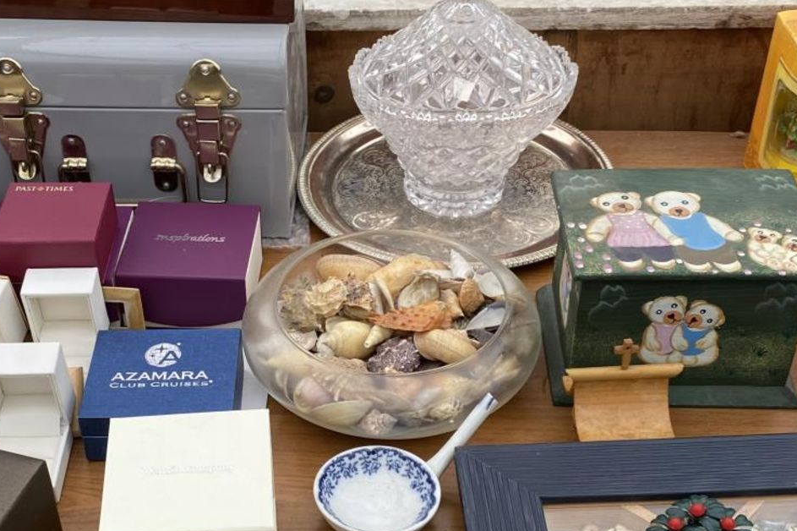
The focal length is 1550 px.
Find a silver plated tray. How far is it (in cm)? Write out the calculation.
Pixel: (381, 204)
Opposite edges: (297, 184), (608, 168)
Size in pixels = √((608 − 297)² + (184 − 168)²) = 311 px
True size ≈ 27.3 cm
Depth = focal length × true size / size in pixels = 1550 × 27.3 / 311 = 136.1 cm
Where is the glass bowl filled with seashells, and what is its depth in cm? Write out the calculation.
Pixel: (391, 334)
Opposite edges: (242, 337), (537, 331)
Size in pixels = √((537 − 242)² + (337 − 331)²) = 295 px
True size ≈ 21.9 cm
Depth = focal length × true size / size in pixels = 1550 × 21.9 / 295 = 115.1 cm
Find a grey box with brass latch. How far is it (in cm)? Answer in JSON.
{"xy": [127, 106], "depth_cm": 129.4}
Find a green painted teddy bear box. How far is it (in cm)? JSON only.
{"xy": [685, 281], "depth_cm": 108.9}
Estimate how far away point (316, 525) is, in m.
1.094
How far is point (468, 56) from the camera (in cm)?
126.8
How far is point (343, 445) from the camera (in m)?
1.148
